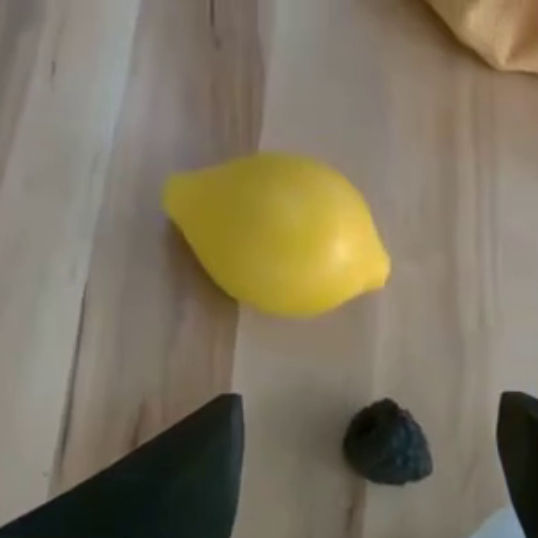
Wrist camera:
Which object, the lemon or the small dark fruit at x=385, y=443, has the smaller real-world dimensions? the small dark fruit
Moving the small dark fruit at x=385, y=443 toward the lemon: is that a move to the left or to the right in this view? left
For reaching the small dark fruit at x=385, y=443, does the lemon go up or down in the picture? down
